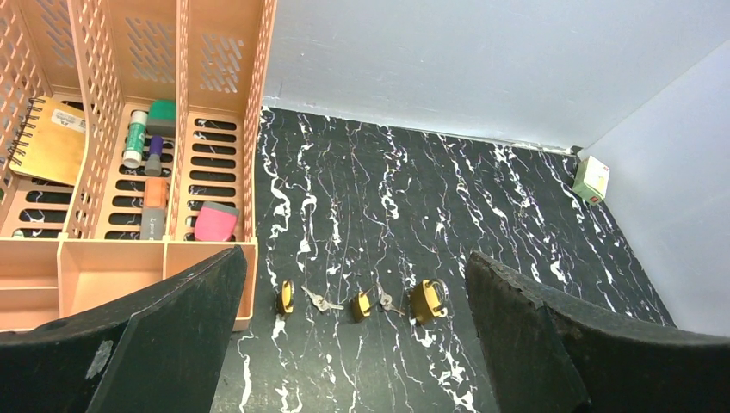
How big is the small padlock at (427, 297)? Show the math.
True size ≈ 4.5 cm
Edge pixels: (422, 281), (434, 317)
Size in pixels = √((434 − 422)² + (317 − 281)²) = 38 px
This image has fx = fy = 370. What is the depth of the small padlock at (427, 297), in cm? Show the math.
Depth = focal length × true size ÷ size in pixels = 370 × 4.5 ÷ 38 = 43.8 cm
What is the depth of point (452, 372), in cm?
46.9
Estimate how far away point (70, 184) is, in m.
0.403
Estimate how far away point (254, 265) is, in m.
0.370
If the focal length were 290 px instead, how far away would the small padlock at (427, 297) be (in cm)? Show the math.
Depth = focal length × true size ÷ size in pixels = 290 × 4.5 ÷ 38 = 34.3 cm
